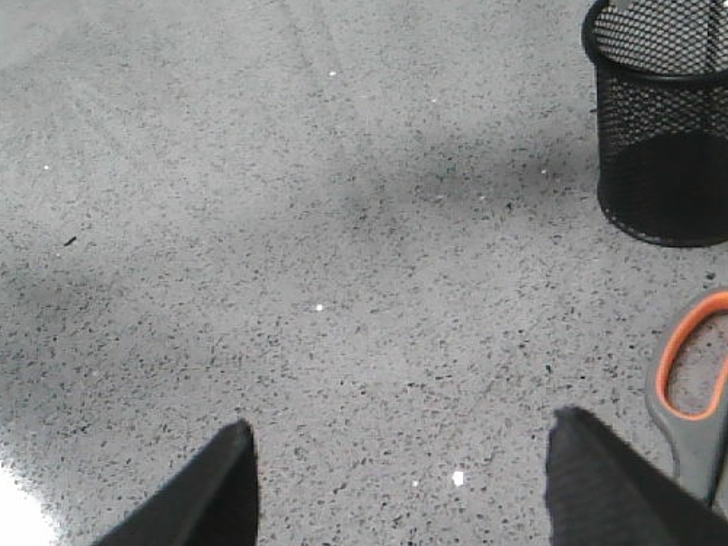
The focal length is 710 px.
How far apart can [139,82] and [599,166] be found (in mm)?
390

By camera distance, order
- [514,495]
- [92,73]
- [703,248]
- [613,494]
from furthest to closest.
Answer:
[92,73] > [703,248] > [514,495] > [613,494]

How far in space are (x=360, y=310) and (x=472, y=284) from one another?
58 millimetres

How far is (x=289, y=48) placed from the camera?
1.865ft

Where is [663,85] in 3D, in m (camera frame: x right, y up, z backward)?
(0.115, 0.072, -0.271)

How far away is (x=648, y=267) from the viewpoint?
0.327 m

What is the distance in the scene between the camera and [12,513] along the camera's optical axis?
0.337 metres

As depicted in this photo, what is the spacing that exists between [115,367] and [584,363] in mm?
237

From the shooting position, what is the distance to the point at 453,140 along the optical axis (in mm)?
432

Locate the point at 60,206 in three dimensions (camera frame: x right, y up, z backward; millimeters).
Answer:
(-206, 46, -502)

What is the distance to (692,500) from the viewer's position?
0.082 m

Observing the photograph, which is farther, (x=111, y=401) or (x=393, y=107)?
(x=393, y=107)

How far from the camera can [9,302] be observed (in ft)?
1.458

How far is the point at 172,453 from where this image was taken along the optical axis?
1.092 feet

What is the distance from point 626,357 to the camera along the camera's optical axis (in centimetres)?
29.8

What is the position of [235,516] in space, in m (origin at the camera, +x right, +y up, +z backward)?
(-0.017, -0.033, -0.098)

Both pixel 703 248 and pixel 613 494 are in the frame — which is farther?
pixel 703 248

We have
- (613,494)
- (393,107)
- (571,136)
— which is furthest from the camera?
(393,107)

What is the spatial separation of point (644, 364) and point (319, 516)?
0.148m

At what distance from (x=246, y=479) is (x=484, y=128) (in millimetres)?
360

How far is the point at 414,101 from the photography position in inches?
18.62

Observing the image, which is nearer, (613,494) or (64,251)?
(613,494)

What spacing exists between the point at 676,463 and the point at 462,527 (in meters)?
0.082
